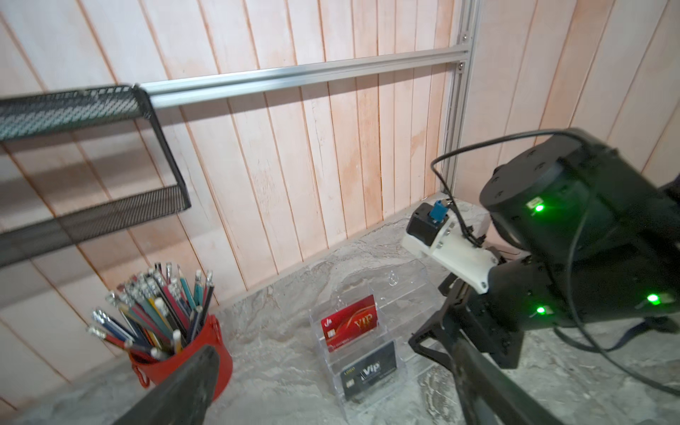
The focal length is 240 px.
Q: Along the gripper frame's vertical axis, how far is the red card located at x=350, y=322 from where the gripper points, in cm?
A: The up/down move of the end effector in its own frame that lines it up with the red card located at x=350, y=322 is 19.2 cm down.
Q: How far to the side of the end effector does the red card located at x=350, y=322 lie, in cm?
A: Maybe 2.4 cm to the right.
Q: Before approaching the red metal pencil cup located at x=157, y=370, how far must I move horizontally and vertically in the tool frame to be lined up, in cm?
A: Aligning the claw with the red metal pencil cup located at x=157, y=370 in the tool frame takes 21.1 cm to the left and 19.3 cm down.
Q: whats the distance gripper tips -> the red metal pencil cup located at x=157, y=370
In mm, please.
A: About 308 mm from the red metal pencil cup located at x=157, y=370.
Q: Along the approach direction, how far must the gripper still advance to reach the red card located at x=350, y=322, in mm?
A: About 180 mm along the axis.
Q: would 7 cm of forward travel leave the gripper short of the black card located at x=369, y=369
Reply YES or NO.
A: YES
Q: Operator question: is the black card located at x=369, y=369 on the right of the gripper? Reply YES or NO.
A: YES
